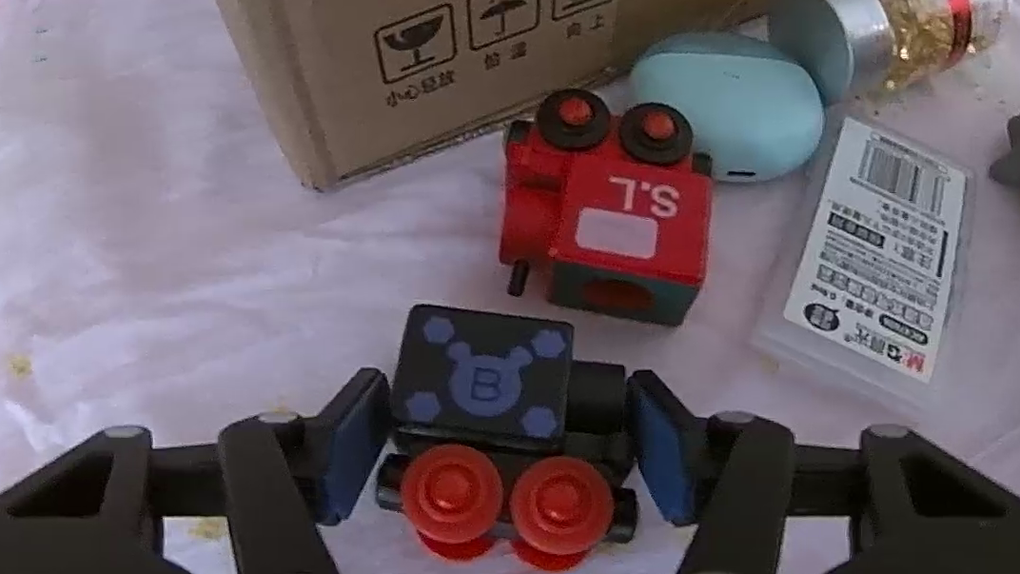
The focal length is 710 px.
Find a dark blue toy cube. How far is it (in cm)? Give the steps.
Position in the image: (481, 378)
Edge pixels: (396, 367), (567, 389)
Apparent span = sqrt((567 - 396)^2 + (389 - 367)^2) = 172 px
True span: about 3.4 cm
Depth = focal length * true span / apparent span = 710 * 3.4 / 172 = 14.0 cm
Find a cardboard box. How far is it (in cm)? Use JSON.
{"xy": [382, 48], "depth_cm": 16.2}
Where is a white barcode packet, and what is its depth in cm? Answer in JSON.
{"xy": [868, 301], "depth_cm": 16.5}
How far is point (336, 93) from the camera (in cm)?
16.6
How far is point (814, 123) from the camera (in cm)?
19.0
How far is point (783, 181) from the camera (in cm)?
19.7
